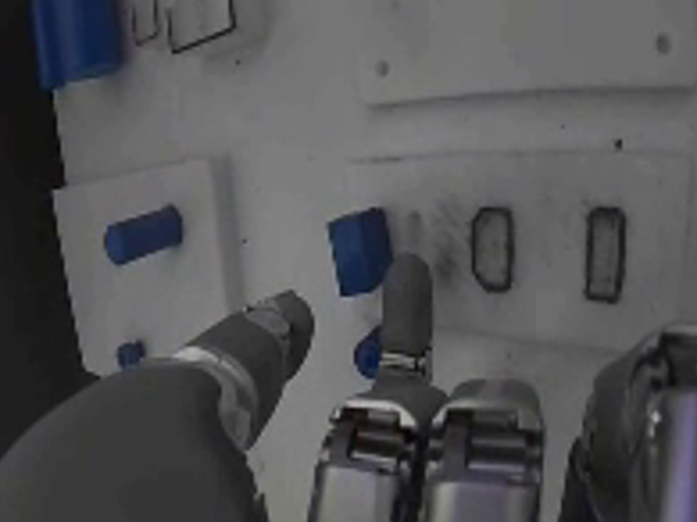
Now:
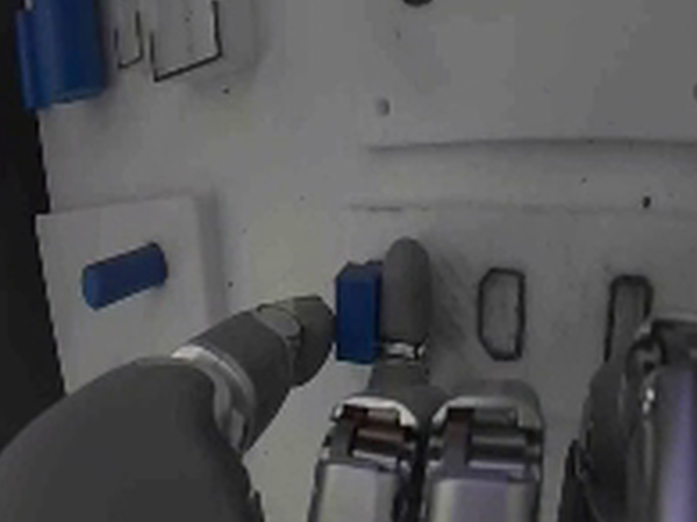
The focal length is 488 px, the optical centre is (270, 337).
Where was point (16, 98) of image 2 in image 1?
[31, 79]
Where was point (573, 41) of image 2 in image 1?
[549, 3]
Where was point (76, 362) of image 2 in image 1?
[97, 326]
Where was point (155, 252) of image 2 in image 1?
[172, 213]
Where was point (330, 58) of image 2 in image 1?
[334, 28]
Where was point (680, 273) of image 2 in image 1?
[650, 204]
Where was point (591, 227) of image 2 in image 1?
[570, 166]
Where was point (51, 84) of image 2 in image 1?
[69, 61]
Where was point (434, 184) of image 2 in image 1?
[429, 136]
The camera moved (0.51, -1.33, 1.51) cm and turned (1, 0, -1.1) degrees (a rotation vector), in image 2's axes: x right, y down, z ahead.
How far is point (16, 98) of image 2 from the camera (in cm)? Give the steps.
In image 1: (31, 79)
Lens distortion: too large to triangulate
Depth: about 27.8 cm
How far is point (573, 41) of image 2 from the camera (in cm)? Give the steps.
In image 1: (549, 3)
Lens distortion: too large to triangulate
Depth: about 9.9 cm
